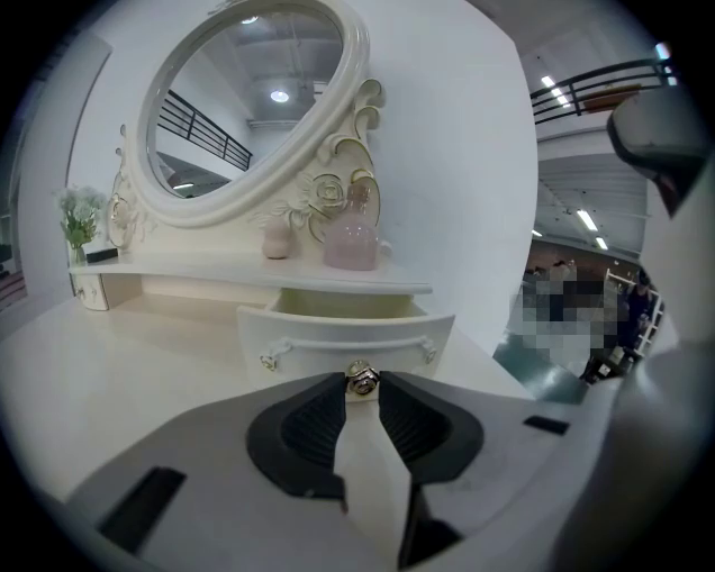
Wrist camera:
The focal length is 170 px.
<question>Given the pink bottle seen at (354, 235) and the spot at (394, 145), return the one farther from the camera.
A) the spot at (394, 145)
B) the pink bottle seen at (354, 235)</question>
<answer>A) the spot at (394, 145)</answer>
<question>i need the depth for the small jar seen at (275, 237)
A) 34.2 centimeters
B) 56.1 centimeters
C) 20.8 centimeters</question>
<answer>C) 20.8 centimeters</answer>
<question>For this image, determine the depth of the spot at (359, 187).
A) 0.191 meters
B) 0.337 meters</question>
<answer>A) 0.191 meters</answer>
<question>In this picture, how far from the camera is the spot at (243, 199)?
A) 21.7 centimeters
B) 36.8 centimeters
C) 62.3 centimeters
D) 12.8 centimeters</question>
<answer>A) 21.7 centimeters</answer>
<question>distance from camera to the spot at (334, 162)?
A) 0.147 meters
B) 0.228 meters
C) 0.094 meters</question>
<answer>B) 0.228 meters</answer>
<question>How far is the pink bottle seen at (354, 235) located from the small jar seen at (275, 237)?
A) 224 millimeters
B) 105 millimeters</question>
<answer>B) 105 millimeters</answer>
